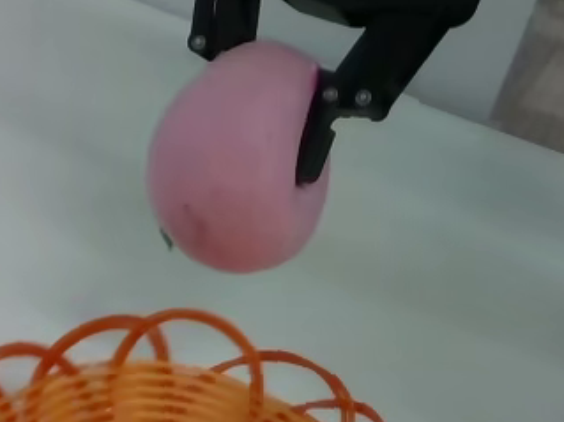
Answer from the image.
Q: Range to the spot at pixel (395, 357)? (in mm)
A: The depth is 167 mm.
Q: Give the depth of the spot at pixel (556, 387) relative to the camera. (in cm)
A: I'd estimate 17.2 cm.
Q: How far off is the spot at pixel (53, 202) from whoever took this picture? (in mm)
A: The spot at pixel (53, 202) sits about 184 mm away.
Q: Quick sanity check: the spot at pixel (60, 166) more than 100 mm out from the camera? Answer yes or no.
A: Yes.
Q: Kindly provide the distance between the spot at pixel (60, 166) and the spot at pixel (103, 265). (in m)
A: Straight line: 0.037 m.
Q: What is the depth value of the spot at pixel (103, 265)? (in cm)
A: Maybe 16.8 cm.
